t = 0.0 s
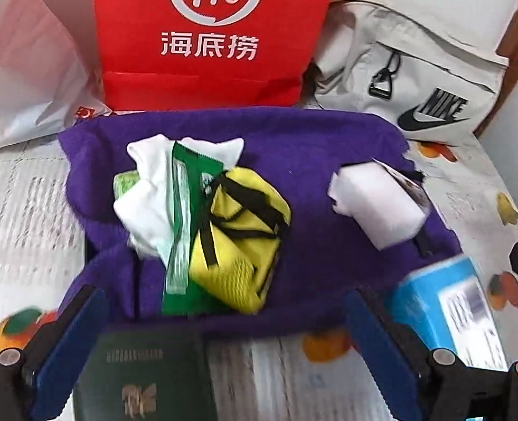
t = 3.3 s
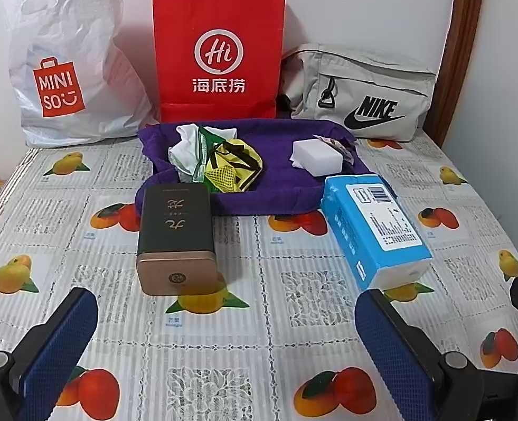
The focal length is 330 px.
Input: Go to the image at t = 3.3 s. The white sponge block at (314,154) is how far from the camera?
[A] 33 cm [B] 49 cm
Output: [B] 49 cm
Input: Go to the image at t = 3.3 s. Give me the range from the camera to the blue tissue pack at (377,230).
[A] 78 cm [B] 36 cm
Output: [B] 36 cm
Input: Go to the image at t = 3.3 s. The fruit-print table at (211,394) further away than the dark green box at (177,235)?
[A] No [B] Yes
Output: [A] No
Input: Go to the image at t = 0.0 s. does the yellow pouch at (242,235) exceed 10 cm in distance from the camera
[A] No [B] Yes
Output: [B] Yes
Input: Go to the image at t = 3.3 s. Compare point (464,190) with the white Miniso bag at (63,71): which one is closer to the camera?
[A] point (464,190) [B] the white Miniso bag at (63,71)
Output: [B] the white Miniso bag at (63,71)
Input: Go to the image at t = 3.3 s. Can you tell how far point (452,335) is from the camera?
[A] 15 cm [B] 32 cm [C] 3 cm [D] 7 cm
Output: [B] 32 cm
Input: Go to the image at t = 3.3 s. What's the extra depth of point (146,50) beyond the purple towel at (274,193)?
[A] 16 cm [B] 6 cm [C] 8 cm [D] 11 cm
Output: [A] 16 cm
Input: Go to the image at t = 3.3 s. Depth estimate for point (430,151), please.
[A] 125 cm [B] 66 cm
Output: [B] 66 cm
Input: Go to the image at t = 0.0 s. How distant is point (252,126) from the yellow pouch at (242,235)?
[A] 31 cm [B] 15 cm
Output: [B] 15 cm
